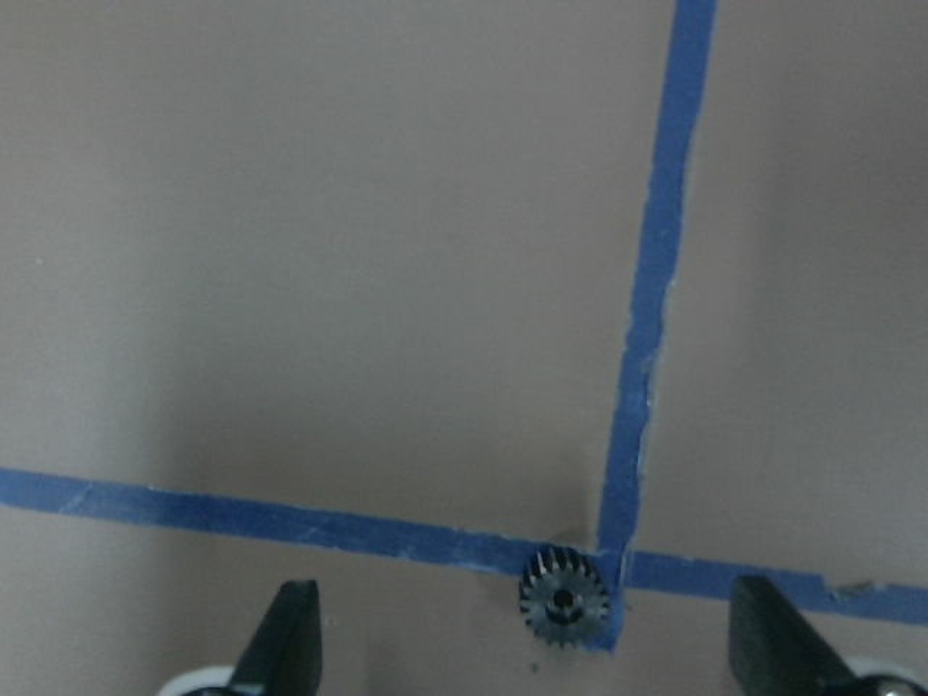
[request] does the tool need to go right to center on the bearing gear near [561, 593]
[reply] yes
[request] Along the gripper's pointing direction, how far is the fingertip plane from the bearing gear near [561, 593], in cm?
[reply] approx. 0.8 cm
